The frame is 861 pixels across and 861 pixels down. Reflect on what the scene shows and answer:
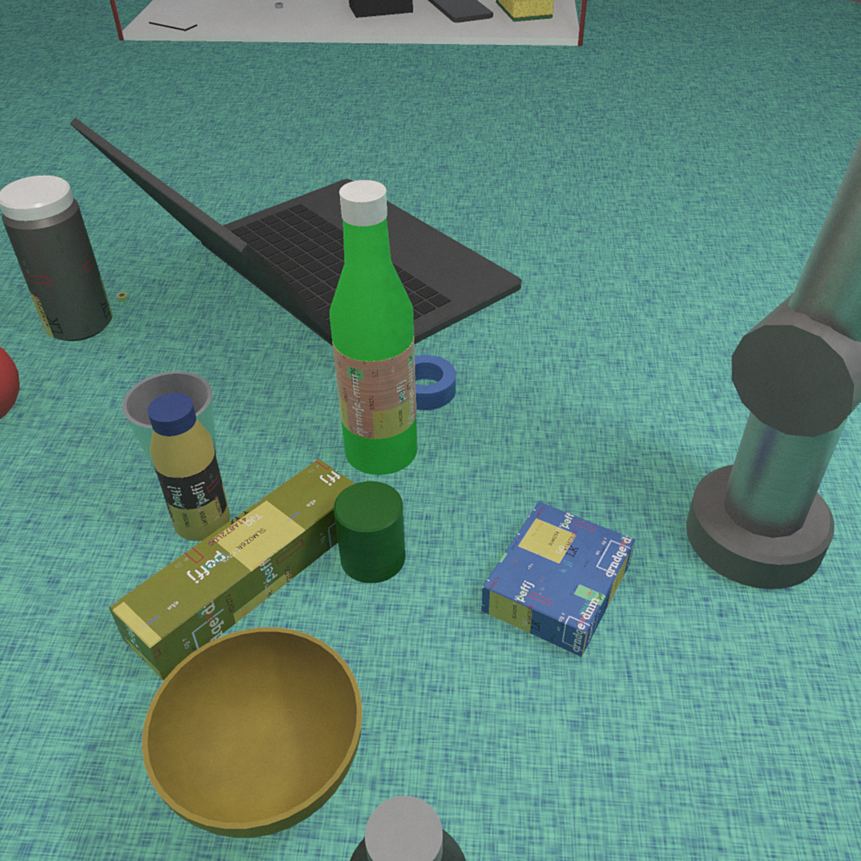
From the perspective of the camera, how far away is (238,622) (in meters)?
0.593

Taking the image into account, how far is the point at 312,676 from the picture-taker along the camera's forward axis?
532 millimetres

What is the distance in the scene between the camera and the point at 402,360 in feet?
2.063

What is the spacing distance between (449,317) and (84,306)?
1.122ft

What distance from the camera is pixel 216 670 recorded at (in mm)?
527

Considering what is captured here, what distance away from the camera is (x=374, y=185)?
1.859 feet

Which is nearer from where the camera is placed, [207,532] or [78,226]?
[207,532]

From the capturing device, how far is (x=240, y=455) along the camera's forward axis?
2.345ft

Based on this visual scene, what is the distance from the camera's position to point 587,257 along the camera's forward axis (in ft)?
3.065

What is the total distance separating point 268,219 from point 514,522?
50.8cm

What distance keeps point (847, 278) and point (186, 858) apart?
1.562 ft

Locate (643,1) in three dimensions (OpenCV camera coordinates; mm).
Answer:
(387, -779, 1576)

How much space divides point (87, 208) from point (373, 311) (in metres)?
0.594

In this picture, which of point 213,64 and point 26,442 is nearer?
point 26,442

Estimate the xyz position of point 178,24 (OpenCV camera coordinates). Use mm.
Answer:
(-429, -692, 1481)

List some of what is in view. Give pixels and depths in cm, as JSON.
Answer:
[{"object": "cylinder", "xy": [370, 531], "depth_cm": 57.7}, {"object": "box", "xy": [231, 570], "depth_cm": 57.7}]

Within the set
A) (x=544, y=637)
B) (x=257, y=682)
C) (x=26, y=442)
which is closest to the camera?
(x=257, y=682)

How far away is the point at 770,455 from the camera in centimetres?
55.5
